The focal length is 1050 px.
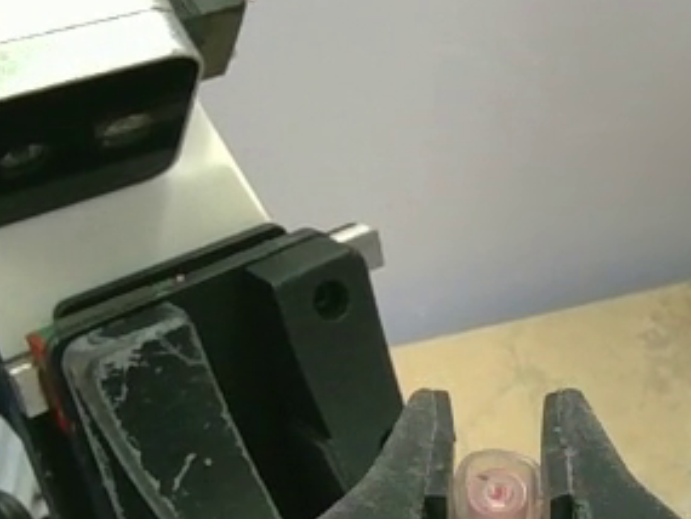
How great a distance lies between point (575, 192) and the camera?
812mm

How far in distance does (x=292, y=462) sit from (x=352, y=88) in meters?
0.572

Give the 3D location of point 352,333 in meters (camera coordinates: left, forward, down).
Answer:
(-0.002, 0.209, 0.015)

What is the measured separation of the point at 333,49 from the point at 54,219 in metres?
0.567

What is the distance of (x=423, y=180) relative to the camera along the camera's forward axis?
800 mm

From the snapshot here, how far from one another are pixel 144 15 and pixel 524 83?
0.620m

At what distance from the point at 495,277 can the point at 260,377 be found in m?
0.642

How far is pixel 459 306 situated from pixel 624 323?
14.1 centimetres

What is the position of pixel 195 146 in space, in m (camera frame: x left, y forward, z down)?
(0.029, 0.216, -0.022)

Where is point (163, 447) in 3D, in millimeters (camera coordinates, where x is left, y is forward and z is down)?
(31, 190, 33)

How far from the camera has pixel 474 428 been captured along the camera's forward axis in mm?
122

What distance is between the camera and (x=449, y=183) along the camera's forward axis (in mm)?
801

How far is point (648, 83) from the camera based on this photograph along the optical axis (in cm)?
77.6

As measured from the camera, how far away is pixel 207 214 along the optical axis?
21.9 cm

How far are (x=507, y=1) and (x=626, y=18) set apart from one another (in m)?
0.091

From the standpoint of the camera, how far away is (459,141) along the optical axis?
2.586 ft

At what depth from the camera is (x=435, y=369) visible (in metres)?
0.771

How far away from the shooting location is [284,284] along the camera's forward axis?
202 mm
